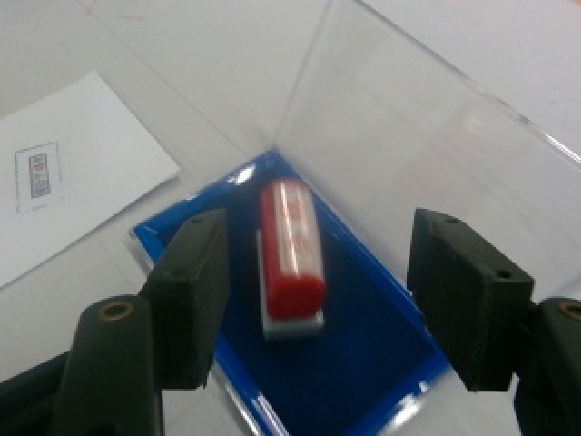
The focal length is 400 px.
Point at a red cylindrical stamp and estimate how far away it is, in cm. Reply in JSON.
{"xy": [295, 277], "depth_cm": 13.6}
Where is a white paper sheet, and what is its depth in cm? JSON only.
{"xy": [13, 191], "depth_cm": 21.1}
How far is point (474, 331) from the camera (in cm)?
7.4
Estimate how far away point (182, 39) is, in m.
0.281
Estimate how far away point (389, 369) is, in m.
0.158
